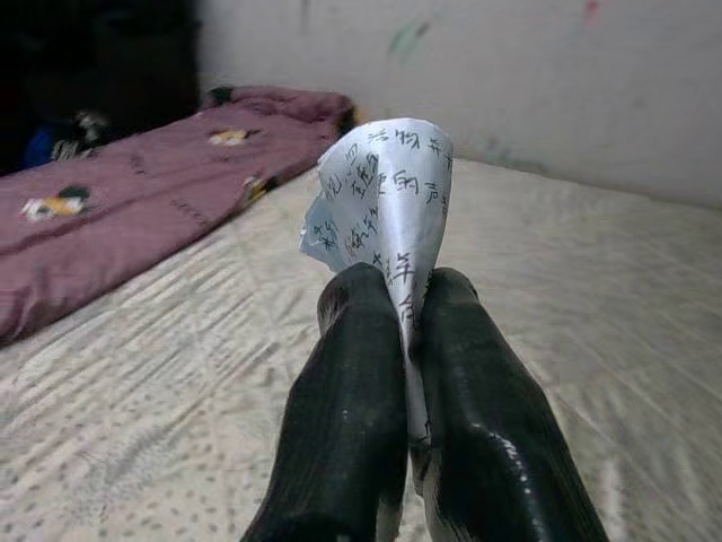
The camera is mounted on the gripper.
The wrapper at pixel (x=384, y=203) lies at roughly 0.09m from the camera.
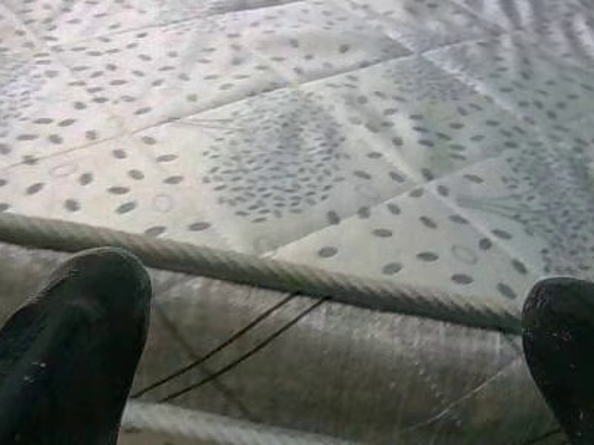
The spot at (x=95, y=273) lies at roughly 0.09m from the camera.
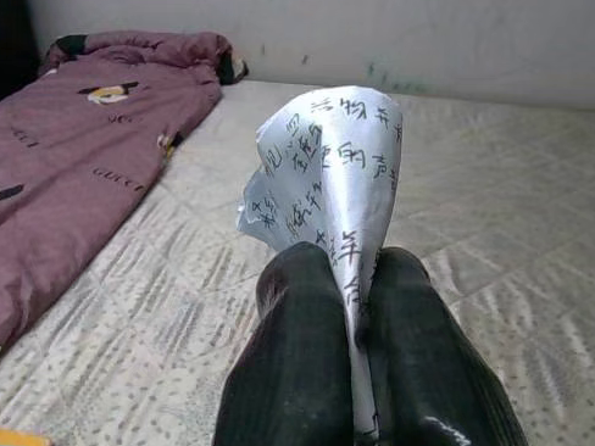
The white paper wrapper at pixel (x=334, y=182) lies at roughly 0.09m from the camera.
